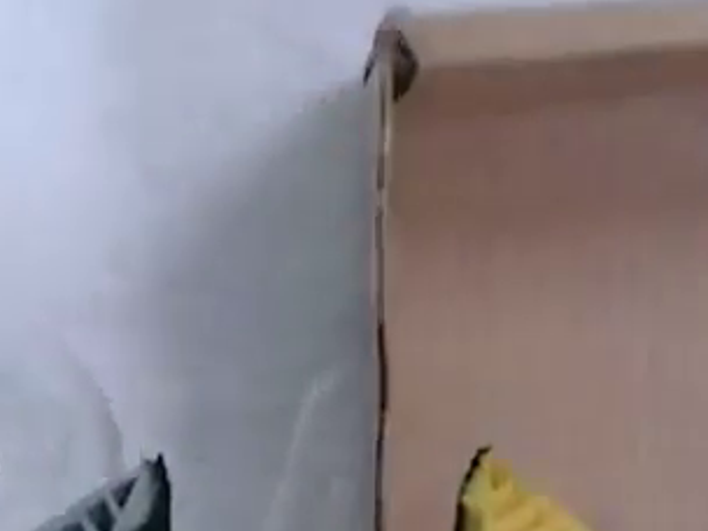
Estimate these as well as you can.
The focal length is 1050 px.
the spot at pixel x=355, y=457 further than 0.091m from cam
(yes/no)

yes

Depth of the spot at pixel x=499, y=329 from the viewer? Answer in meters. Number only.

0.149

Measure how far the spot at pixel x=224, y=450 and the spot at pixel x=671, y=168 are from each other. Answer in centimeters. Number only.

7.4

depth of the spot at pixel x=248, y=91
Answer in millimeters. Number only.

147

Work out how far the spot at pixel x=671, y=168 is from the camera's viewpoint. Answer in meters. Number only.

0.151

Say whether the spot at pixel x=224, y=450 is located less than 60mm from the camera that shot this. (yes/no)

no

